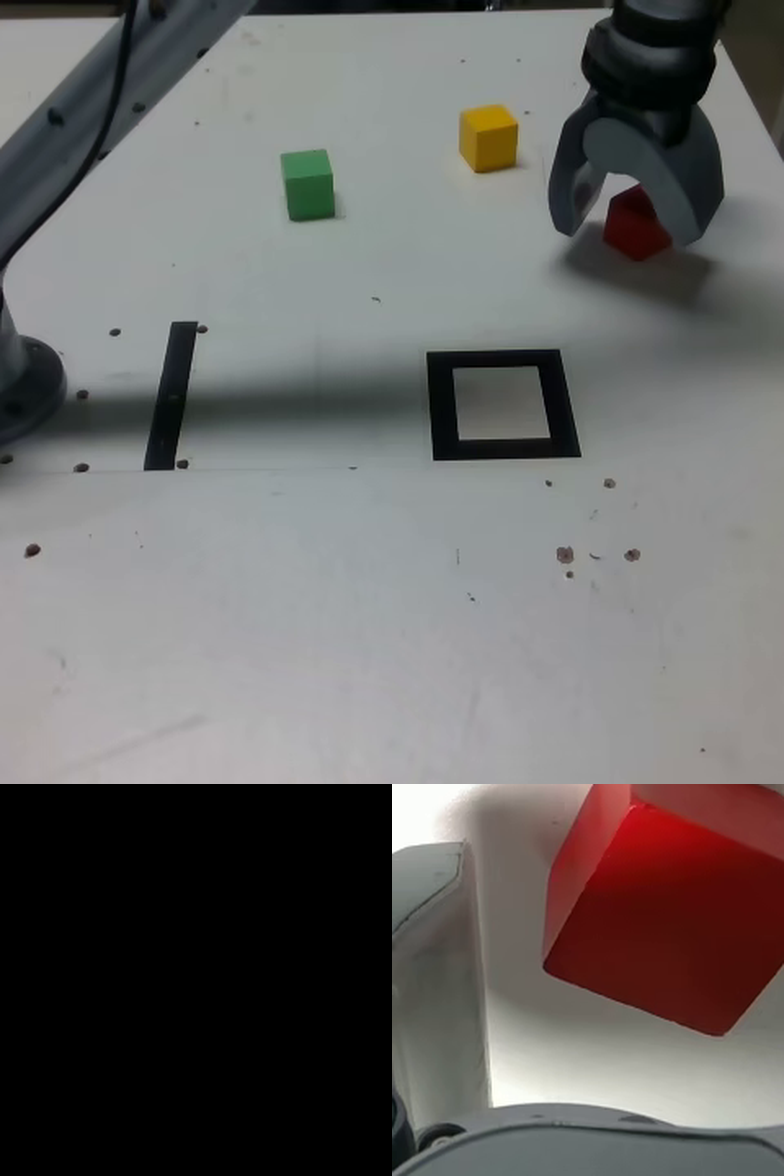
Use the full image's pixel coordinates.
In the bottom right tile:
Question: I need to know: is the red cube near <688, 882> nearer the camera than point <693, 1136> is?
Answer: no

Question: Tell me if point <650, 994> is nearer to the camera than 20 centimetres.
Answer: yes

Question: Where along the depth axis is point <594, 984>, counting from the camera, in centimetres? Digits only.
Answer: 13

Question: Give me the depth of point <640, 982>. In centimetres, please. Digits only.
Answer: 13

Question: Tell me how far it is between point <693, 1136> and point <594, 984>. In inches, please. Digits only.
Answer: 3

